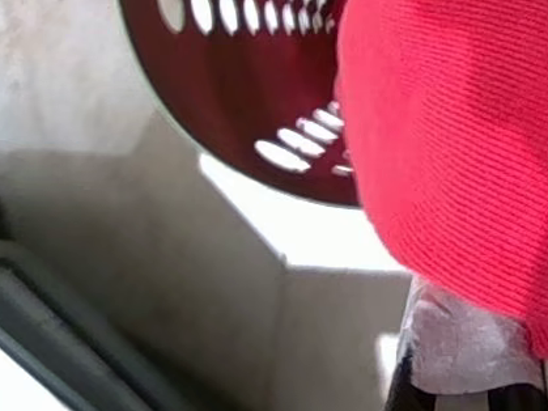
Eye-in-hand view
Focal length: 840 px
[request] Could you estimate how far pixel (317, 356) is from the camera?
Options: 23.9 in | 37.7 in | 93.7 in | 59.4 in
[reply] 23.9 in
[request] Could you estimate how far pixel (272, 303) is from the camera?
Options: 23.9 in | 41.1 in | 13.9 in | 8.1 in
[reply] 23.9 in
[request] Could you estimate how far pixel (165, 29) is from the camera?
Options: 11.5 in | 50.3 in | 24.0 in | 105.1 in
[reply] 11.5 in
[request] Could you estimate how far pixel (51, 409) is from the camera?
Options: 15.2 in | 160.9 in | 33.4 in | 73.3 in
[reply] 15.2 in
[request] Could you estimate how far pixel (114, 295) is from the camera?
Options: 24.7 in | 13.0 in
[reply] 24.7 in
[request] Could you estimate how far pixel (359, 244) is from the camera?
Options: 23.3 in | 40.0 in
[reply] 23.3 in
